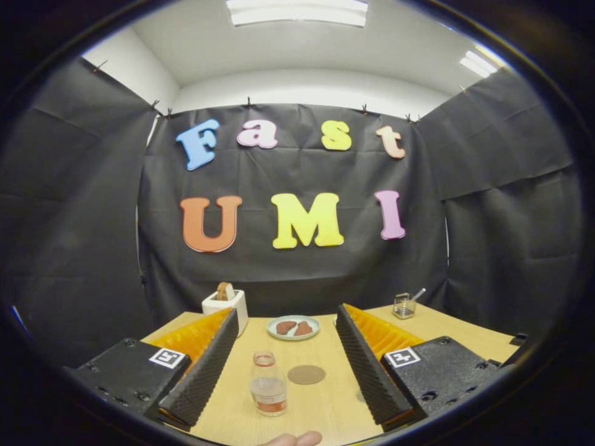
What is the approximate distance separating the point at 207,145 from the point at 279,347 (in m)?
1.170

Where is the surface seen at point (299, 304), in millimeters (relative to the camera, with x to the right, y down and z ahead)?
(11, 430, 868)

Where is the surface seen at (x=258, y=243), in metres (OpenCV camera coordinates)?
(-0.179, 0.108, 0.911)

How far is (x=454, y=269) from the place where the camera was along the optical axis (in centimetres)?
93.6

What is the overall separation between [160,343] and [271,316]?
880 millimetres

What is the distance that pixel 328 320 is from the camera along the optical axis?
0.737 meters

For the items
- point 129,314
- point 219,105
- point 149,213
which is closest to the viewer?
point 129,314

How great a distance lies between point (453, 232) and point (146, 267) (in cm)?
177.2

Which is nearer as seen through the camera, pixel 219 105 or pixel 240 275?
pixel 240 275

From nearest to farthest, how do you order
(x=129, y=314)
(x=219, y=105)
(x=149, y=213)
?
(x=129, y=314) → (x=149, y=213) → (x=219, y=105)

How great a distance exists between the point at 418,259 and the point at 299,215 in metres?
0.738

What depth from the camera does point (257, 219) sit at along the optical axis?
94.0 cm

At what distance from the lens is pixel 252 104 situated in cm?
110.6

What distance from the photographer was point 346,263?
93.6 cm

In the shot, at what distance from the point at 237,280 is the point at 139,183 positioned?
2.655ft

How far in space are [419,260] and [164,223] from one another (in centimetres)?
139.9

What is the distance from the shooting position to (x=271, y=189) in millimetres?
984

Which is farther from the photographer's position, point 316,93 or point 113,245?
point 316,93

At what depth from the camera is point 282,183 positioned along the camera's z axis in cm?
100.0

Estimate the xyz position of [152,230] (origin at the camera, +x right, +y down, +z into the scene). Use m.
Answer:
(-0.727, 0.033, 0.832)

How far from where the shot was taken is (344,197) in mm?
1025

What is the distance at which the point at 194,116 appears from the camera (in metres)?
1.035

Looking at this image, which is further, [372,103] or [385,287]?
[372,103]
